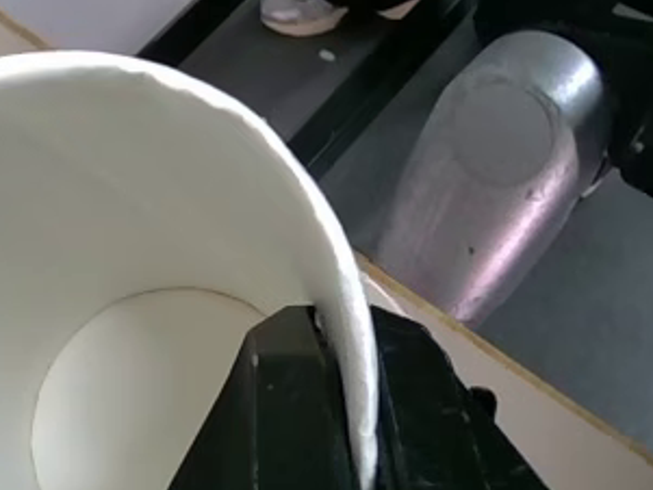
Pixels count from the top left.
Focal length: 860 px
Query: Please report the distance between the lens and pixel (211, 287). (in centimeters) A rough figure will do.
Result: around 13 cm
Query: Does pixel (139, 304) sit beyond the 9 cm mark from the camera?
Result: yes
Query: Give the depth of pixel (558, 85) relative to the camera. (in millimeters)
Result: around 398 mm
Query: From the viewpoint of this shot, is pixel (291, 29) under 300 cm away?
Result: yes
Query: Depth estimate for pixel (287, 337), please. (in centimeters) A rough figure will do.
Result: around 8 cm
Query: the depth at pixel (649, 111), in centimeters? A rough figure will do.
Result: around 39 cm
